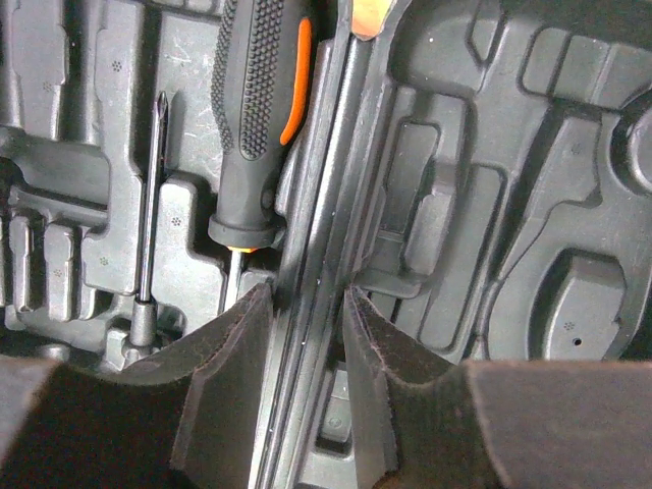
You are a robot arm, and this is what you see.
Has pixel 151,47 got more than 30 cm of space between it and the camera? Nope.
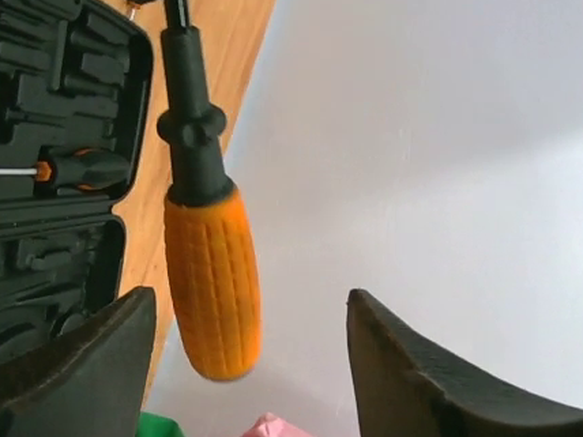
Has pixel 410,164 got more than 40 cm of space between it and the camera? Yep.
